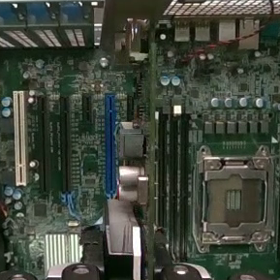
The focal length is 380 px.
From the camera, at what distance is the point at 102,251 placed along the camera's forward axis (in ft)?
0.421

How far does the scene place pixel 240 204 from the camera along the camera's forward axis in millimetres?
371

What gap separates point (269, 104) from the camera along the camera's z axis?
0.366 meters

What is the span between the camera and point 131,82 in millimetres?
350

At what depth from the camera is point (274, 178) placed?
37.4cm

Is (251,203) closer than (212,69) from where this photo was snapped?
No

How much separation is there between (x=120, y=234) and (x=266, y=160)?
26.8 cm

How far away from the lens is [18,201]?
0.348m

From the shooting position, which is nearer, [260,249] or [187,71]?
[187,71]

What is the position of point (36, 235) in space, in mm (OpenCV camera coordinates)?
(-98, 91, 354)

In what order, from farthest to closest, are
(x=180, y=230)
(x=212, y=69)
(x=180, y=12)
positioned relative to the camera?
(x=180, y=230) > (x=212, y=69) > (x=180, y=12)

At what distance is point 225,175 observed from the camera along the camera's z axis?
0.364 metres

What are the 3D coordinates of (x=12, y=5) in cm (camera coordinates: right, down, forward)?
(-7.6, -8.0, 21.9)

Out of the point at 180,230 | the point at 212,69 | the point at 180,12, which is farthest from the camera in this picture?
the point at 180,230

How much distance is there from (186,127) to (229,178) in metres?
0.064

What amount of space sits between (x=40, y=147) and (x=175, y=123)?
0.416ft

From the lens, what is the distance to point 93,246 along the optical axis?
0.133 meters

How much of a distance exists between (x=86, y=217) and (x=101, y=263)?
0.245m

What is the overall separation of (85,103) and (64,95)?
0.070 ft

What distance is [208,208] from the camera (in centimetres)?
36.8

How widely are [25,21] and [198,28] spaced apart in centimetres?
16.2

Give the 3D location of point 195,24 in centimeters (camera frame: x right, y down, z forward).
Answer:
(4.7, -10.0, 33.5)
